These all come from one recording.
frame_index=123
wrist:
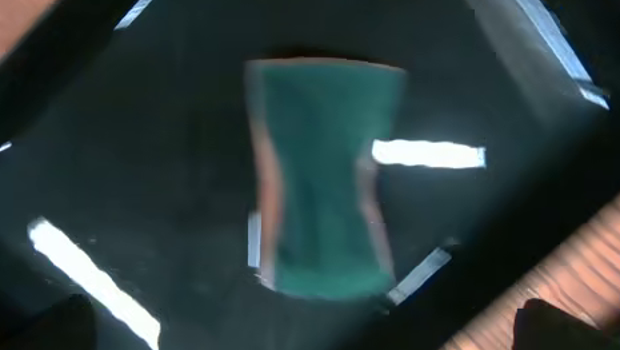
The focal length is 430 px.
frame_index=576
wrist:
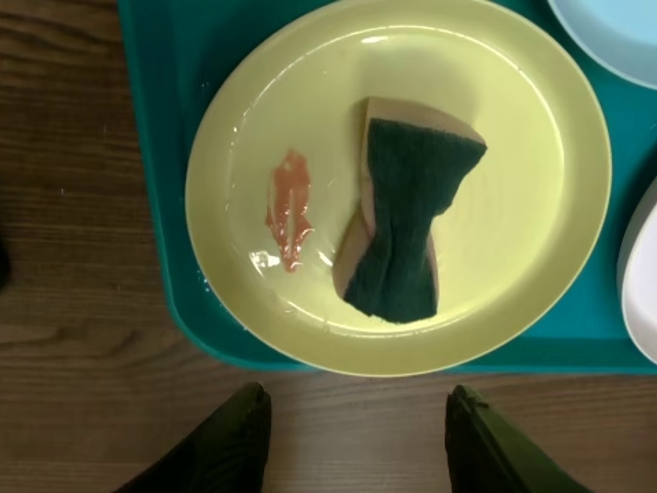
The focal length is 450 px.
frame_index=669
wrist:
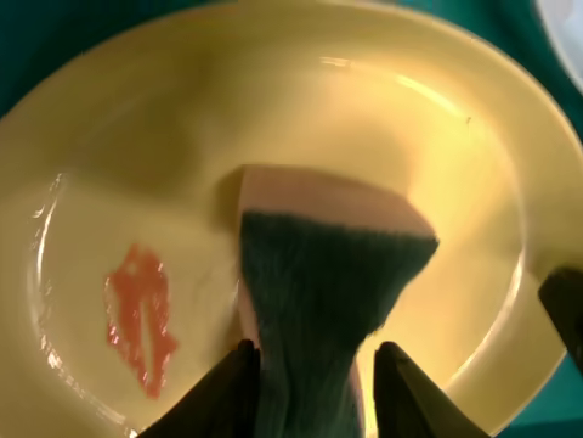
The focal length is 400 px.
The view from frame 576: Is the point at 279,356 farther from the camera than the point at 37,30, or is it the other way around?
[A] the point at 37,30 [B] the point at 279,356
B
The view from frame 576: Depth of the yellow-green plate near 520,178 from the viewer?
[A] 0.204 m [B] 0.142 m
A
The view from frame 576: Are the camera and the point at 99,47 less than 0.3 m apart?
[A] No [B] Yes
B
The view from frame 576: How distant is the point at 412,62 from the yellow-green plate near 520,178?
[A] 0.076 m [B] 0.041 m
A
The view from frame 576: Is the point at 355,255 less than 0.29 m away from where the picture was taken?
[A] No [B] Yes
B
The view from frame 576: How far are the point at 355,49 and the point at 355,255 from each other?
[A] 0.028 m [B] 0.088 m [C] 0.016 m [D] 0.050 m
B
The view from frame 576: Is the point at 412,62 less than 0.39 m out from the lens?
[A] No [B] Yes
B
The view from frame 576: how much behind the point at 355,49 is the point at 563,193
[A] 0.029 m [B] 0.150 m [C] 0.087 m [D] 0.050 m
A
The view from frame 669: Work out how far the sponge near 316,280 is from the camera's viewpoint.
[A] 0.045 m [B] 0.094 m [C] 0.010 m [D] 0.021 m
B
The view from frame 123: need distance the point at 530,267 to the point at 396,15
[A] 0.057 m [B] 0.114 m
B
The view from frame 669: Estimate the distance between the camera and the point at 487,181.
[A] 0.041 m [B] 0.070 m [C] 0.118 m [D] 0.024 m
C
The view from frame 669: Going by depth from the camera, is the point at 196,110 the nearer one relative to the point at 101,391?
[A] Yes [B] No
A
